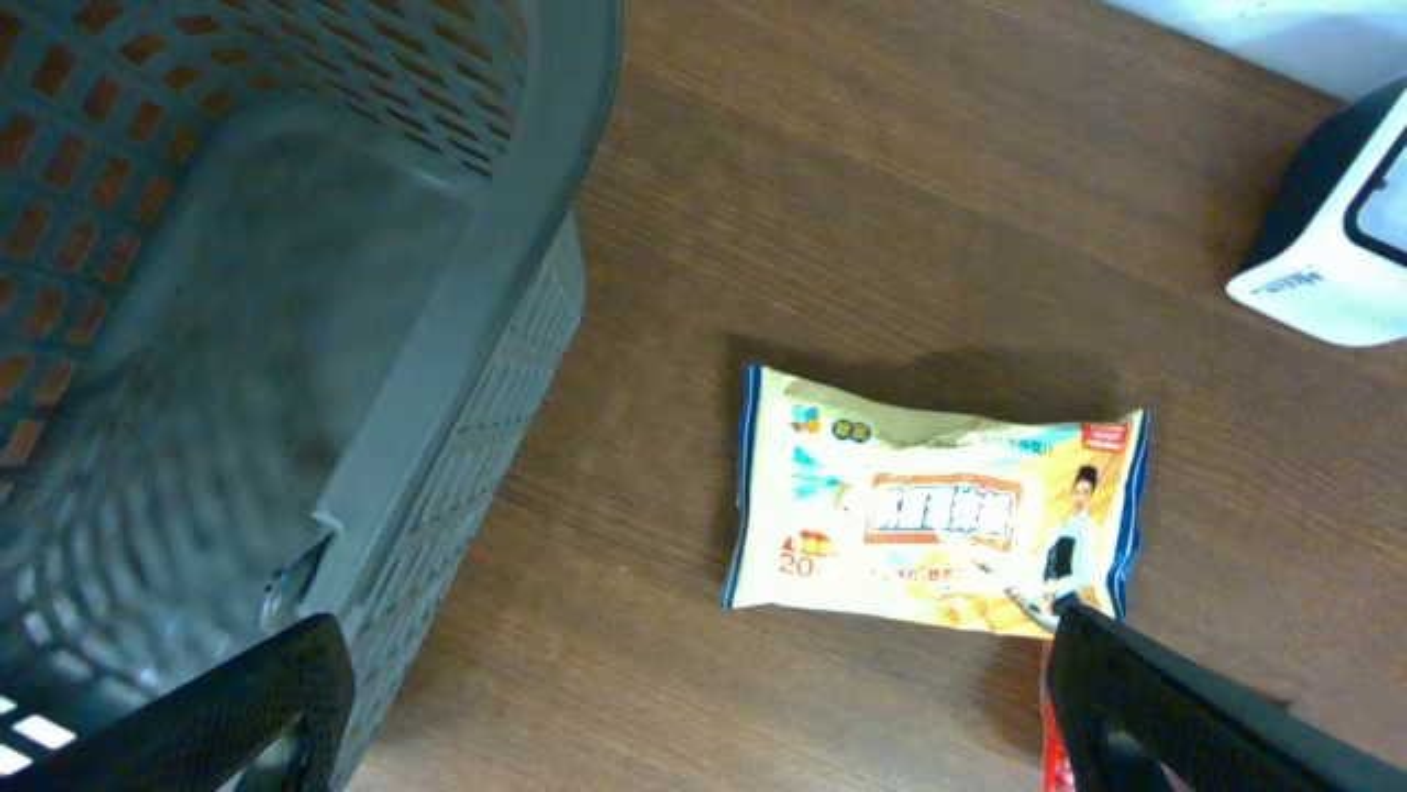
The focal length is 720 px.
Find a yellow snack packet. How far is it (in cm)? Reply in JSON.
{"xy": [935, 518], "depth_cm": 38.3}
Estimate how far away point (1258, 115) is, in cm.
43.0
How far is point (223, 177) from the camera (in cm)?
39.8
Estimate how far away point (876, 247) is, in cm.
42.7
